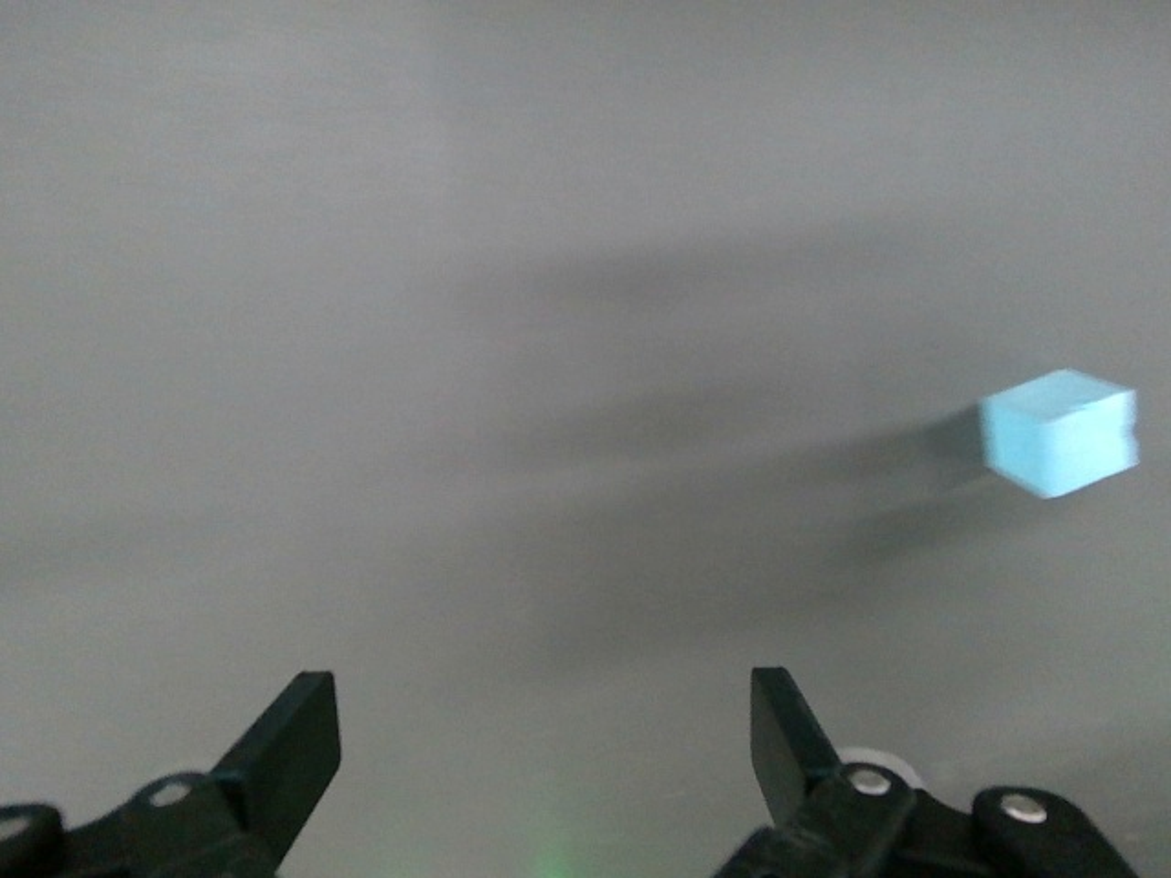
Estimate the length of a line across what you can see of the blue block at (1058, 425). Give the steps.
Actual size ~ 8.0 cm
Opposite edges: (1041, 378), (1082, 488)
Apparent size = sqrt((1082 - 1041)**2 + (488 - 378)**2) = 117 px
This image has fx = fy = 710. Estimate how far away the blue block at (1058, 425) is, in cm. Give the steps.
Depth = focal length * actual size / apparent size = 710 * 8.0 / 117 = 48.5 cm
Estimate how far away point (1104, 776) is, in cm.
68.4
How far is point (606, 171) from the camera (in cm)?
40.5
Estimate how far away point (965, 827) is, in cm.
10.1
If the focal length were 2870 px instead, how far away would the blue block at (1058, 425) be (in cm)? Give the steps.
Depth = focal length * actual size / apparent size = 2870 * 8.0 / 117 = 196.2 cm
